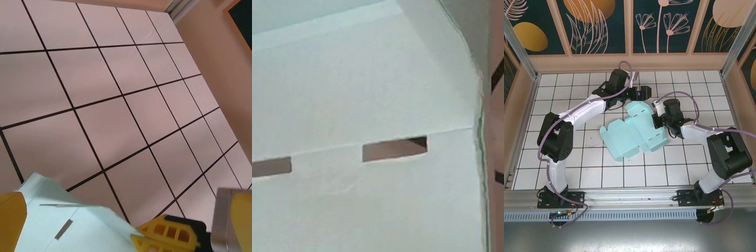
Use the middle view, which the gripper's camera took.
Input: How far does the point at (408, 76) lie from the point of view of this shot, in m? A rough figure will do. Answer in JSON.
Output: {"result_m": 0.14}
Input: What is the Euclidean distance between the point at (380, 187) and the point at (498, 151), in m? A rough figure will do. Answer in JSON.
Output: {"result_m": 0.07}
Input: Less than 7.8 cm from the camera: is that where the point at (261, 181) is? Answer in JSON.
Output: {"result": false}
